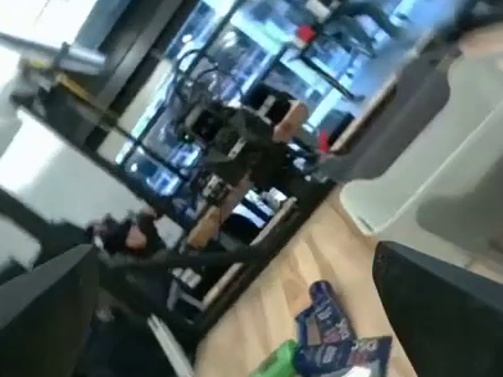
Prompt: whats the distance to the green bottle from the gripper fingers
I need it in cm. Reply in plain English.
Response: It measures 40.5 cm.

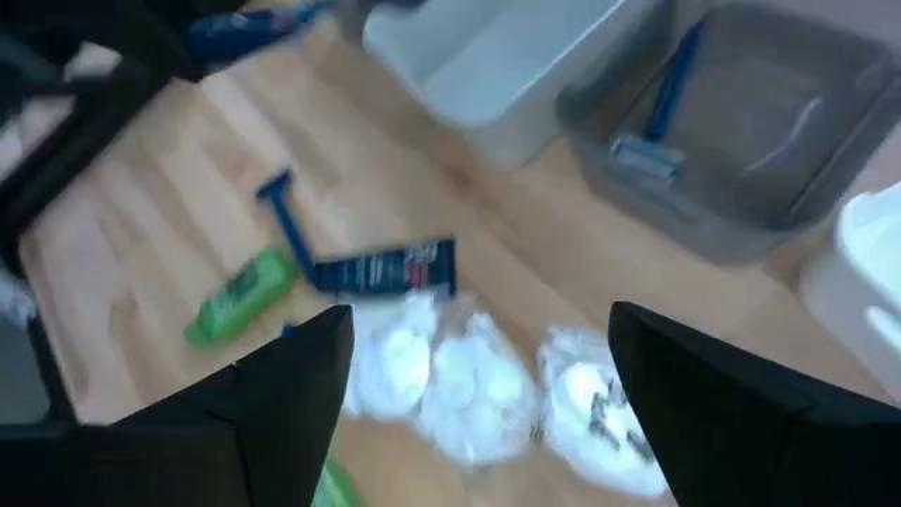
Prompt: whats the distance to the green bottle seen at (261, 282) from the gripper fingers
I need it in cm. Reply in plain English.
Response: It measures 28.6 cm.

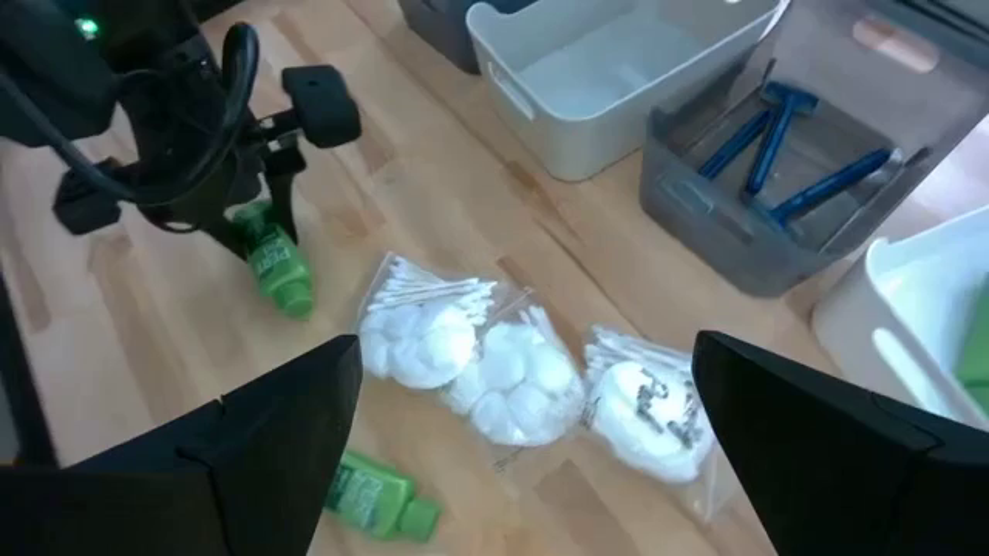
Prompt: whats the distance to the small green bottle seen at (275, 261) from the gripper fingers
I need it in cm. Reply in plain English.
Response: It measures 28.9 cm.

